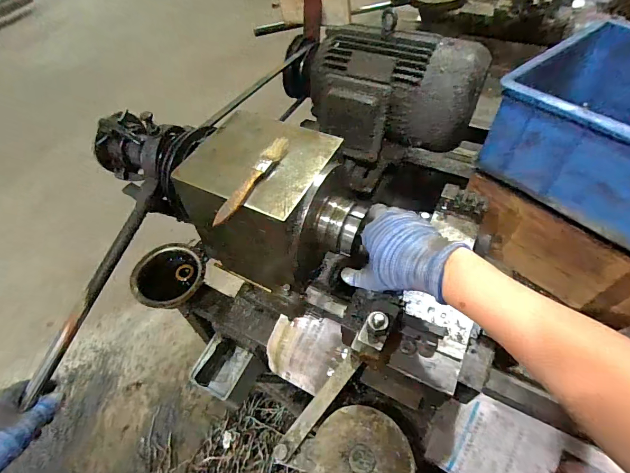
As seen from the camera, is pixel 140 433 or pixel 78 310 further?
pixel 140 433

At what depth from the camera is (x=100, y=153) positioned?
56.5 cm

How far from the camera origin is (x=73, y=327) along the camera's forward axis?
1.389ft

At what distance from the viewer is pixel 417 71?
607mm

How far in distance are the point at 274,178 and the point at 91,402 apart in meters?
1.316

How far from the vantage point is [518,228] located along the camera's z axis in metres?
0.604

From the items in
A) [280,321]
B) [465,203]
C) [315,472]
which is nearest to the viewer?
[315,472]

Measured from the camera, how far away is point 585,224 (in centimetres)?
50.9

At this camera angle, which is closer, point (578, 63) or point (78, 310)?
point (78, 310)

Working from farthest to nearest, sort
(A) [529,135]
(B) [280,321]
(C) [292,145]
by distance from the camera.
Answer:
1. (B) [280,321]
2. (A) [529,135]
3. (C) [292,145]

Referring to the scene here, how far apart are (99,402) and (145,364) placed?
0.631 ft

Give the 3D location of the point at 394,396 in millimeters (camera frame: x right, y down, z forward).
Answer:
(91, 183, 411)

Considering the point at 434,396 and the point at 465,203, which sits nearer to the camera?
the point at 434,396

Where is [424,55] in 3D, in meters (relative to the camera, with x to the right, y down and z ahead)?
(0.184, -0.306, 0.608)

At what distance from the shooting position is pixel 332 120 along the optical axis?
2.152ft

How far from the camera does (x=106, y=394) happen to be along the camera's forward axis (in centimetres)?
126.6

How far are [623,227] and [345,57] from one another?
0.498 meters

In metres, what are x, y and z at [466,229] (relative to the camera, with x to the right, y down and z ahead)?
(0.223, -0.010, 0.536)

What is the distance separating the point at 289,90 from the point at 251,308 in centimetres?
46.0

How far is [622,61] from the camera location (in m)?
0.612

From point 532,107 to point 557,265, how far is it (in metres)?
0.268

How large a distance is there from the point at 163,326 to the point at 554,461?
1.377m

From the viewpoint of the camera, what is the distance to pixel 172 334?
1444mm
